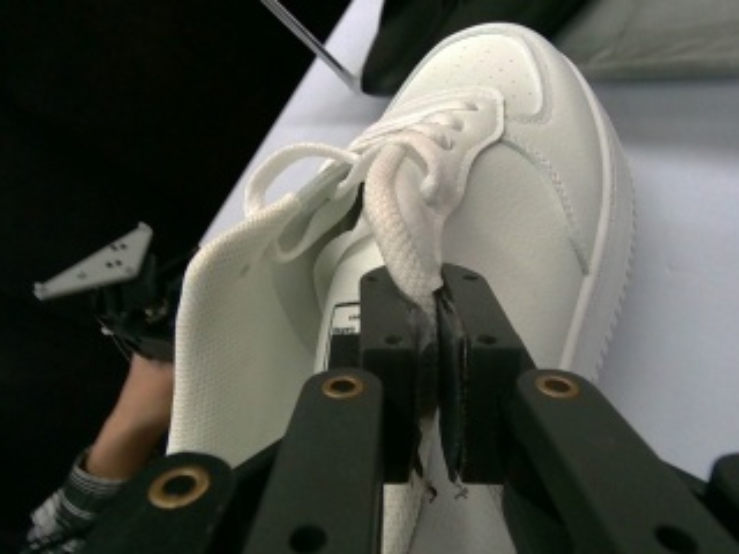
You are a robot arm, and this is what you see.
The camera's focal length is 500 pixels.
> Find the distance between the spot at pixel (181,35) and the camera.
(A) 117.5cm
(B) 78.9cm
A
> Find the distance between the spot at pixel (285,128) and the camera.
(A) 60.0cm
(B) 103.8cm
A
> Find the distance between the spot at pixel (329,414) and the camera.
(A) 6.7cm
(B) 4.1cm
A
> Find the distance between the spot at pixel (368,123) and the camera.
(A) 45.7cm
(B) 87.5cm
A
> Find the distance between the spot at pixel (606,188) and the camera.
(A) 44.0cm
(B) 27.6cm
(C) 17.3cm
C
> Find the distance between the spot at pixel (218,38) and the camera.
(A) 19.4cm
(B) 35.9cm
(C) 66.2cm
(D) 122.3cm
D
